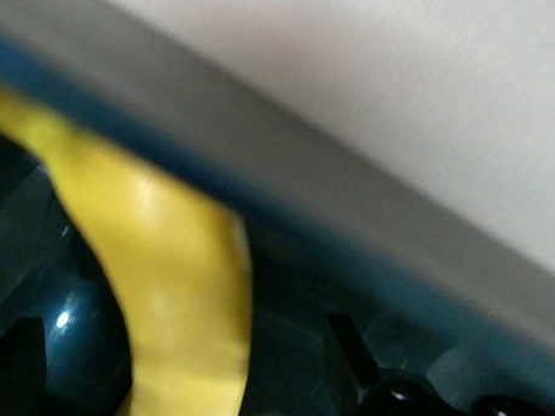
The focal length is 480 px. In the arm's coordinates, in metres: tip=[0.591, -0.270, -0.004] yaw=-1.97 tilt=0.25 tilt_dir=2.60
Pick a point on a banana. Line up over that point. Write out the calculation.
Banana: at (166, 265)
Spot straight below the gripper: (187, 326)
Error right in the image ≈ -0.001 m
Error up in the image ≈ 0.043 m
Image right, in the arm's axes = (cos(yaw), sin(yaw)) = (cos(-1.97), sin(-1.97)) = (-0.389, -0.921)
Image up, in the arm's axes = (-sin(yaw), cos(yaw)) = (0.921, -0.389)
Move = error right × image right + error up × image up = -0.001 × (-0.389, -0.921) + 0.043 × (0.921, -0.389) = (0.040, -0.016) m
New position = tip + move = (0.591, -0.270) + (0.040, -0.016) = (0.631, -0.286) m
Distance to move = √(0.040² + (-0.016)²) = 0.043 m
Already lined up (within 0.02 m)? 0.043 ≥ 0.02, so no
